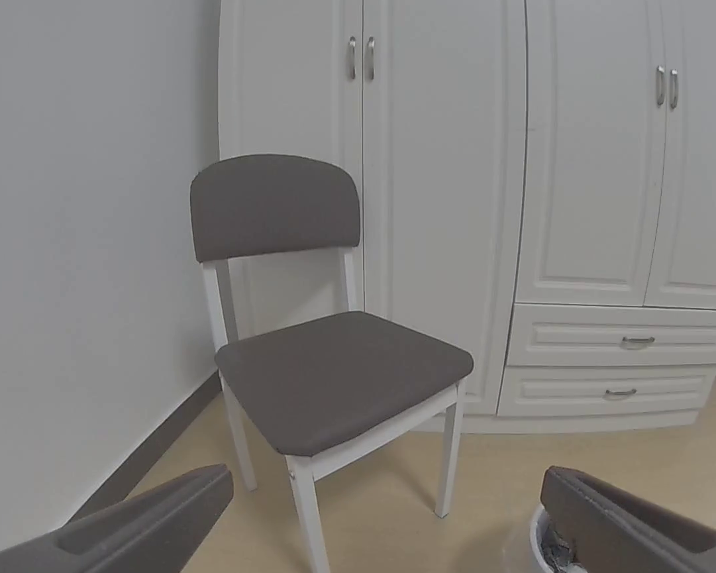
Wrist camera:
The actual distance between the point at (277, 358) and the point at (612, 197) is close to 35 in.
The actual distance between the point at (438, 158) and the point at (87, 396) is close to 40 in.
The actual distance between the point at (466, 257) and the point at (433, 97) is close to 16 in.
Of the point at (433, 97) and the point at (277, 358), the one in front from the camera's view is the point at (277, 358).
The scene depth at the point at (612, 197) is 29 in.
The camera sees the point at (87, 396) at a depth of 27 in.
